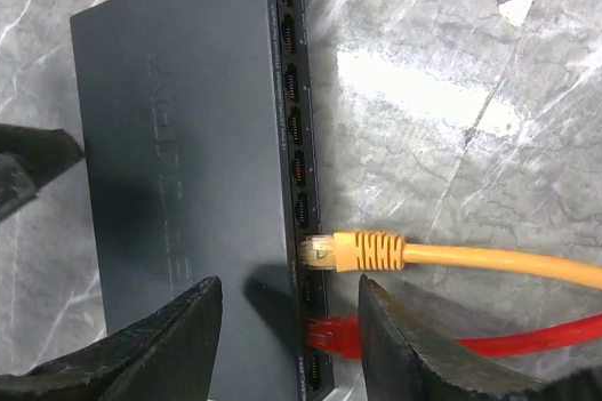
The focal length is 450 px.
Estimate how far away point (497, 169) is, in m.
0.136
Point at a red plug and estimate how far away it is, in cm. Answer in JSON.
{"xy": [331, 334], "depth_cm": 15.1}
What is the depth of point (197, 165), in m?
0.162
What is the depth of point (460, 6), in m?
0.136
